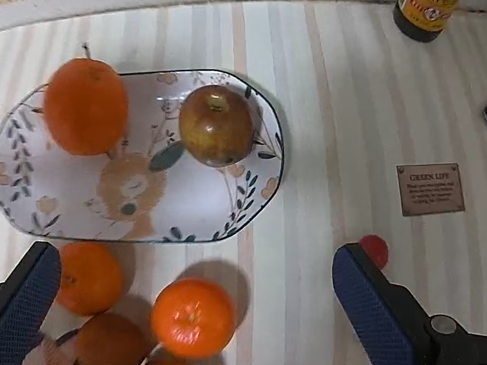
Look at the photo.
Prompt: Assuming grippers parked at each side edge of the image and the closer one picks things up, will the left gripper pick up the patterned oval plate at (54, 169)?
Response: yes

Prompt: To slip past the patterned oval plate at (54, 169) without contact, should the gripper travel along the right or left part of the frame?
Response: right

